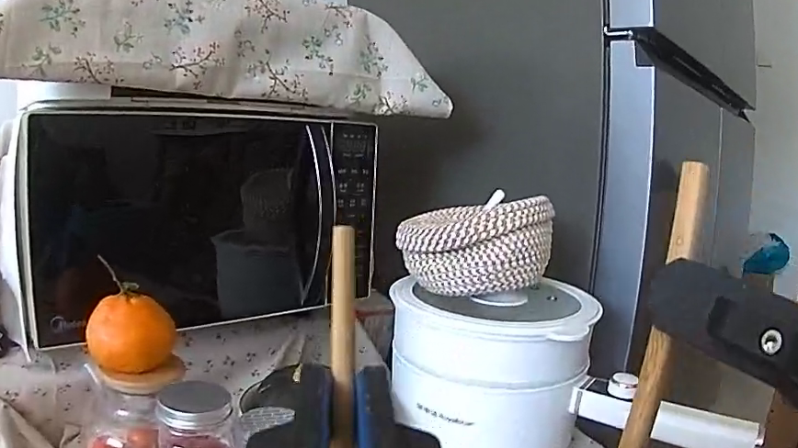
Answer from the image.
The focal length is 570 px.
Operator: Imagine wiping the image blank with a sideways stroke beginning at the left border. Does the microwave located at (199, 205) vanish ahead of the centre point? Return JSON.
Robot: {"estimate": "yes"}
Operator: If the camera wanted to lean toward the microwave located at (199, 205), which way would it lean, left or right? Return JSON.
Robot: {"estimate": "left"}
